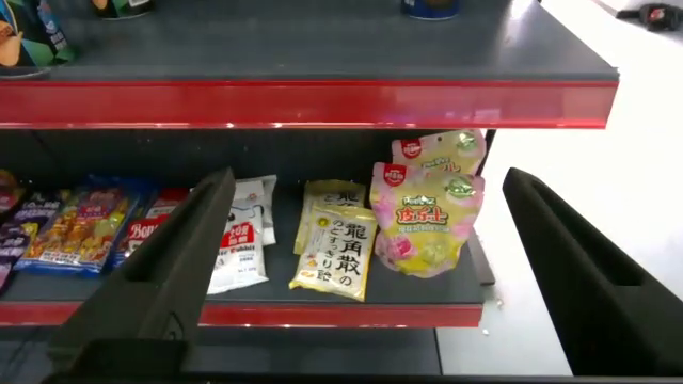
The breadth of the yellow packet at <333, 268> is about 118 millimetres.
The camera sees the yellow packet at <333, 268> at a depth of 623 millimetres.
